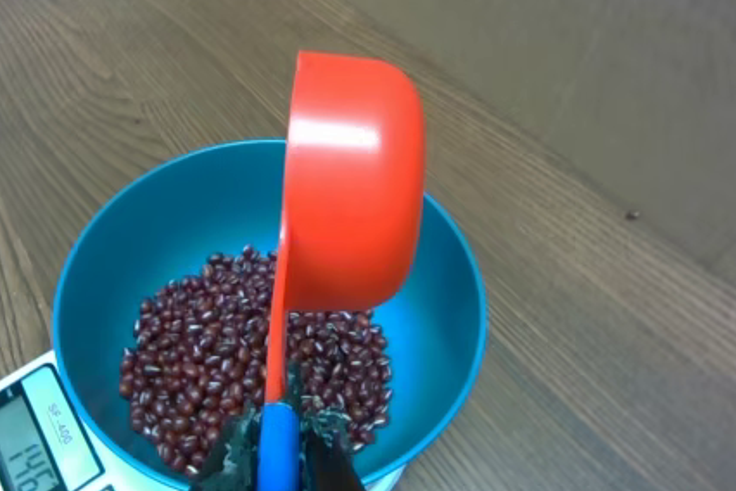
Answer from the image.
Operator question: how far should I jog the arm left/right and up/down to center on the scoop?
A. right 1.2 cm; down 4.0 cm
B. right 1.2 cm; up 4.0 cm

B

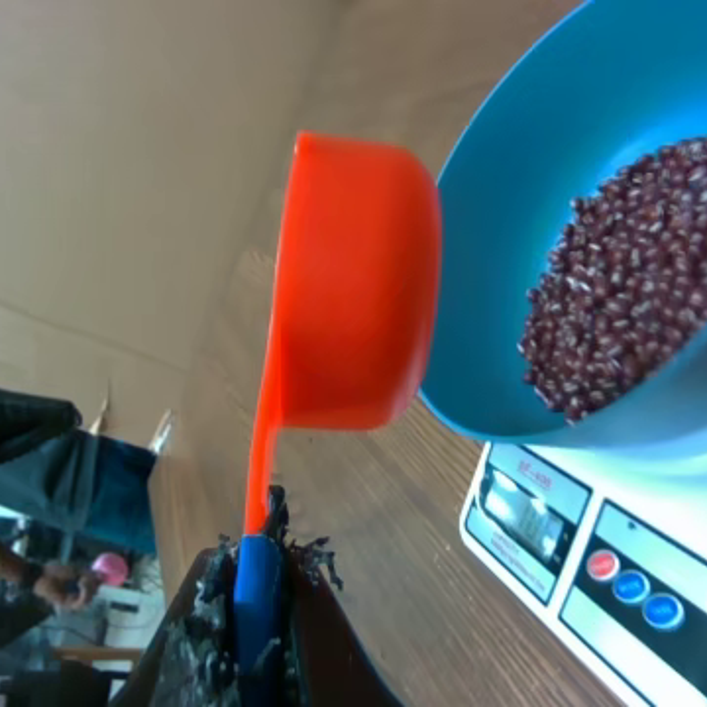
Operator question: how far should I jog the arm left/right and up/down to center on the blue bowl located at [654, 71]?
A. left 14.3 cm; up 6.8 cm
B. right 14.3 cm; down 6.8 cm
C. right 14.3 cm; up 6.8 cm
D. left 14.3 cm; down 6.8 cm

C

